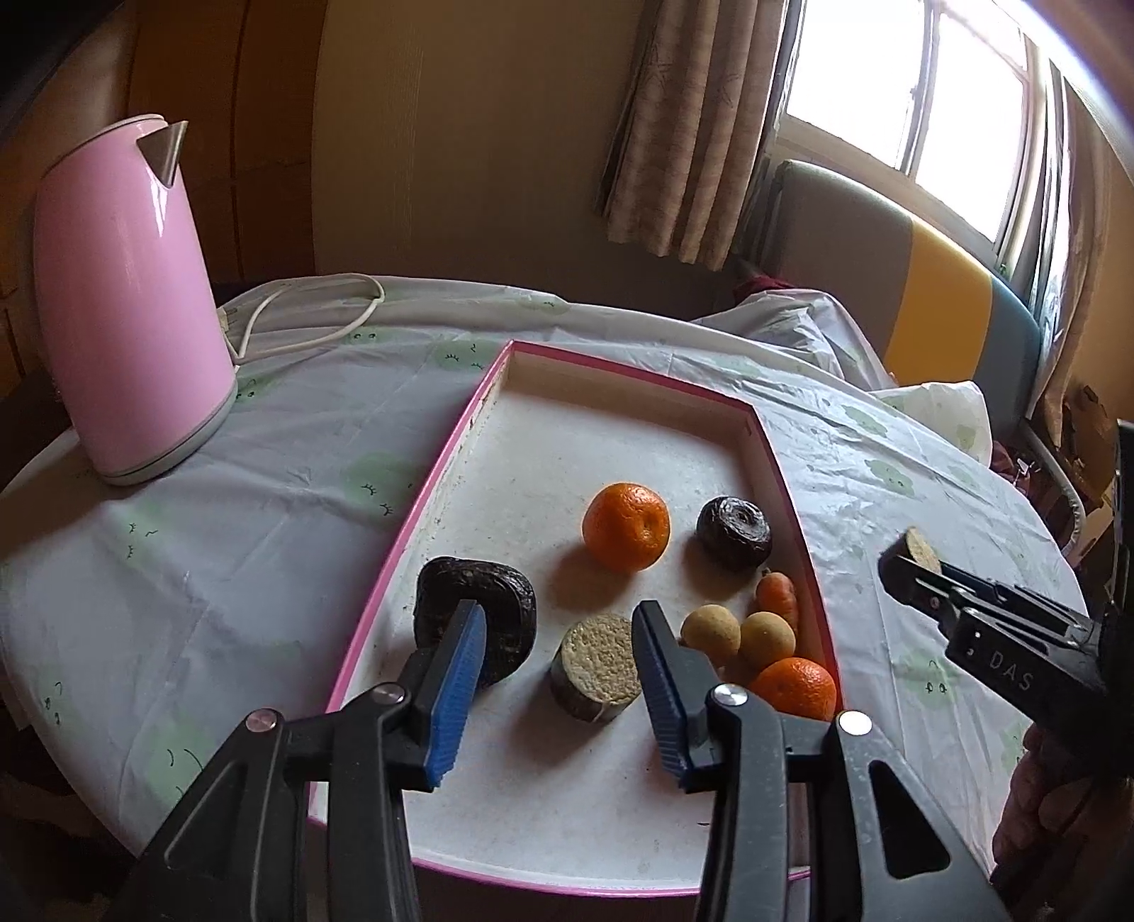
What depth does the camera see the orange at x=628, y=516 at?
That's 185 millimetres.
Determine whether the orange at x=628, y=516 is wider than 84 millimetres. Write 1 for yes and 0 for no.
0
